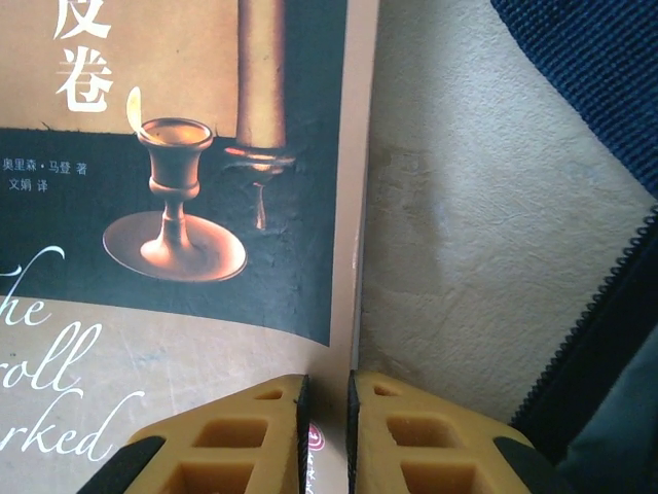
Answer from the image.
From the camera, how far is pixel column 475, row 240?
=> 81 mm.
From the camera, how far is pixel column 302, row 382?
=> 84 mm.
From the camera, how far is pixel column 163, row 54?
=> 90 mm.
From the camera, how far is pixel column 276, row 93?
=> 84 mm.
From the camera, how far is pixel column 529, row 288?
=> 77 mm.
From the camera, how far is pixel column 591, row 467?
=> 75 mm.
